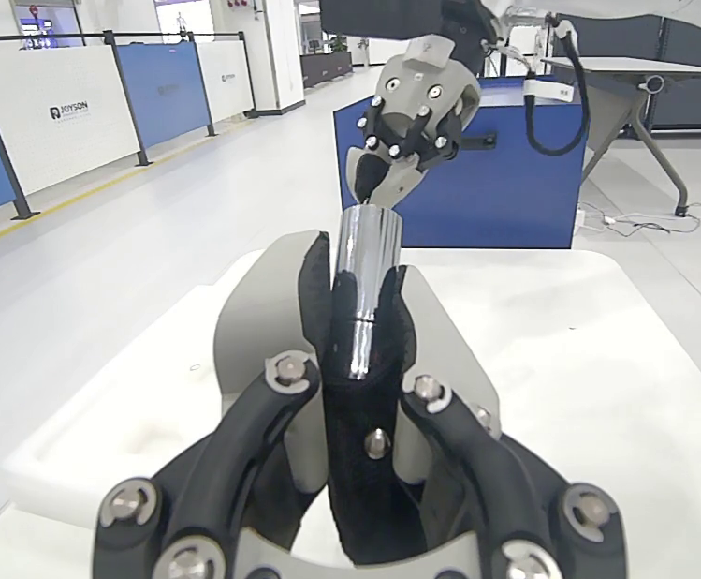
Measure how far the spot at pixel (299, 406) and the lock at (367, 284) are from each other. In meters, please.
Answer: 0.051 meters
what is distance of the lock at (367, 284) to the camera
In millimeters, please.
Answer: 131 millimeters
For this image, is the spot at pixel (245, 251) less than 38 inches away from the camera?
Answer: no
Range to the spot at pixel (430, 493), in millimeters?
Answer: 88 millimeters
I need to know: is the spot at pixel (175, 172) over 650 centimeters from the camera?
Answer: no
